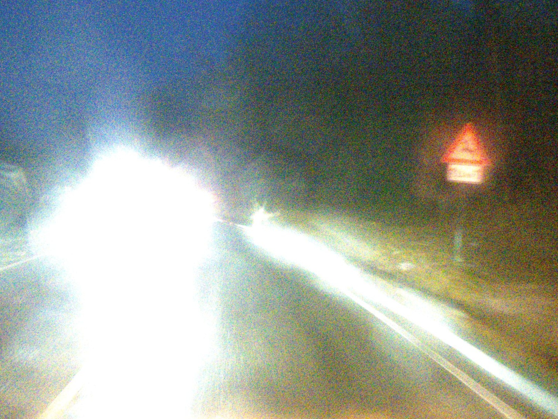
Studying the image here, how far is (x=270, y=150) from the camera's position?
49471 mm

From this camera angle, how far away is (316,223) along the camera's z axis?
2728cm

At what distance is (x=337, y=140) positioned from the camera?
31823mm

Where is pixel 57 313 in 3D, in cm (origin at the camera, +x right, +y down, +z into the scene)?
(-317, 142, 851)

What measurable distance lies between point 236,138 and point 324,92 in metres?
27.2

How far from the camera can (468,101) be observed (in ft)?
62.6

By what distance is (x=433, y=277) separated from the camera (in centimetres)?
1143

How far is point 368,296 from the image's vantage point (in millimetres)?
10469

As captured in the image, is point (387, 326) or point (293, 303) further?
point (293, 303)

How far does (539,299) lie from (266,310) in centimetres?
491

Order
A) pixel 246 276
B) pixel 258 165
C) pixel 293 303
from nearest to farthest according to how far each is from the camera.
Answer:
pixel 293 303
pixel 246 276
pixel 258 165

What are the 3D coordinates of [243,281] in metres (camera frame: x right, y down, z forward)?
(-0.72, 1.39, 12.21)

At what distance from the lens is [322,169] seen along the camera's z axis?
33.6 m

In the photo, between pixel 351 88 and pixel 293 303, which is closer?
pixel 293 303

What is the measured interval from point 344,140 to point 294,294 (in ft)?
73.9

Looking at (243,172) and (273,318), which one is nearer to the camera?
(273,318)

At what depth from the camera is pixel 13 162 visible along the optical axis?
4925 centimetres

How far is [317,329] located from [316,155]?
26771 millimetres

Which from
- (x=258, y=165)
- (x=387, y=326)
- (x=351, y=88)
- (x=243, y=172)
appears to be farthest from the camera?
(x=243, y=172)

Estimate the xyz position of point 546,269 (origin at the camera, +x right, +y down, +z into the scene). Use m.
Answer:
(5.55, 1.19, 12.60)

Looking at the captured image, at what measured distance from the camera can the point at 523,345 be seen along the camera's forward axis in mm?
6785

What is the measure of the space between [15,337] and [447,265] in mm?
9295

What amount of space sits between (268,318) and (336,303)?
1832mm
